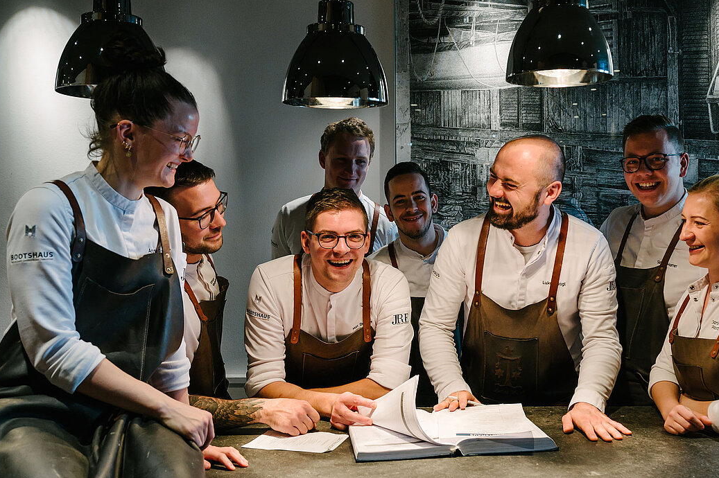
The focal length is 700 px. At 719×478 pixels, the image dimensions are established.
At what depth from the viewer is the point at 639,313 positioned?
2.77m

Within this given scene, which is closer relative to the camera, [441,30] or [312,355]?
[312,355]

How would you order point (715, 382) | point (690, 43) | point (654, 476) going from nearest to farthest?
point (654, 476) → point (715, 382) → point (690, 43)

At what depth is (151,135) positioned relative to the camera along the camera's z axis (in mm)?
1586

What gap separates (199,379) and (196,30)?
2.26m

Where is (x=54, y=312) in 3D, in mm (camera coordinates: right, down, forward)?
(-604, 146, 1424)

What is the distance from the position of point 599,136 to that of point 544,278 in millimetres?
1438

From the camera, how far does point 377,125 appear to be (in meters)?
3.89

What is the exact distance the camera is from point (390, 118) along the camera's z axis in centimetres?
386

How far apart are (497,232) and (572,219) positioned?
30 cm

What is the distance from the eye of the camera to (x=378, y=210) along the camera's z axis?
3.64 metres

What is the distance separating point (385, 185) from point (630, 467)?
2.20m

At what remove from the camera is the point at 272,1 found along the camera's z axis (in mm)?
3980

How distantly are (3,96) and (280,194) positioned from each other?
1.66 m

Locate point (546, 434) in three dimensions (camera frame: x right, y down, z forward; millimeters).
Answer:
(527, 551, 1964)

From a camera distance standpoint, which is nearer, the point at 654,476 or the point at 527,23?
the point at 654,476

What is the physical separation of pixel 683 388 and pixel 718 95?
2.10 m

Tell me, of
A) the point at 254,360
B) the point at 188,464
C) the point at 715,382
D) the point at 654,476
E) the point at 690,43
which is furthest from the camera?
the point at 690,43

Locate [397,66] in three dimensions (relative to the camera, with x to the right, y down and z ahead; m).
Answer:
(0.21, -0.94, 3.83)

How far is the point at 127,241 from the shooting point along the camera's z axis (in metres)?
1.58

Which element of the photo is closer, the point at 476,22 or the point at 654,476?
the point at 654,476

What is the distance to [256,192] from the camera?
160 inches

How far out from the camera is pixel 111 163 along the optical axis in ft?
5.20
